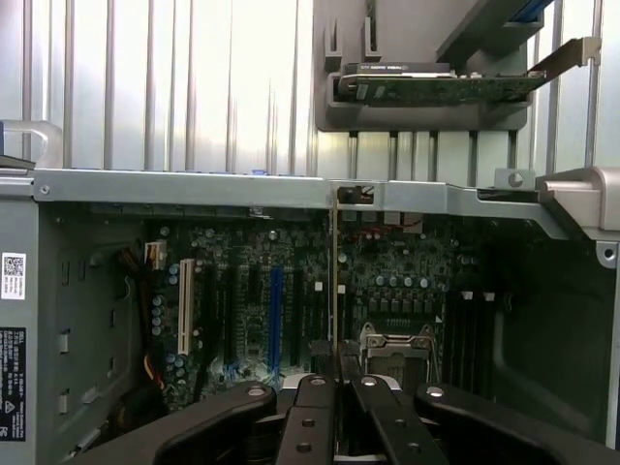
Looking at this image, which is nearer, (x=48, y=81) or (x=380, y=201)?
(x=380, y=201)

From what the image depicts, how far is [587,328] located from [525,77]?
189 millimetres

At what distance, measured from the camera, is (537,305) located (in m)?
0.30

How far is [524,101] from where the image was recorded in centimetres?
33.2

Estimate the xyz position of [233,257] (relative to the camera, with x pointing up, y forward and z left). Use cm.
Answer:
(-1.8, 35.5, 7.0)

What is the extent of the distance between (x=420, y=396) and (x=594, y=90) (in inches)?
16.72

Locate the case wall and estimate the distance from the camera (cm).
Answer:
(194,183), 20.3 cm

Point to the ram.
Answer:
[336,270]

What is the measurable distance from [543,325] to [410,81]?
0.709 feet

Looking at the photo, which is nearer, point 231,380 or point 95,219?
point 95,219

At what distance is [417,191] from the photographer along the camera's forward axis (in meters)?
0.21

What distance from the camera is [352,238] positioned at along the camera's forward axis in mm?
352

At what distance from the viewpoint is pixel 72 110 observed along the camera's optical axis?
364mm

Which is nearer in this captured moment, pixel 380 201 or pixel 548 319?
pixel 380 201

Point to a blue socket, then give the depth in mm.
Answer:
(275, 309), 353 mm

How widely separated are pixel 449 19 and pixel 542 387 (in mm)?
336

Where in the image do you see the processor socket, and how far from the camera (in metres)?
(397, 344), 0.356 metres

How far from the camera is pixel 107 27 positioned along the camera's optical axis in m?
0.36

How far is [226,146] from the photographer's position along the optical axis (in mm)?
368

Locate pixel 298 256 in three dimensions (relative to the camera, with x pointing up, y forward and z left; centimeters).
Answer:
(-1.8, 35.7, 0.9)

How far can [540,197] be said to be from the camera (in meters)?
0.22
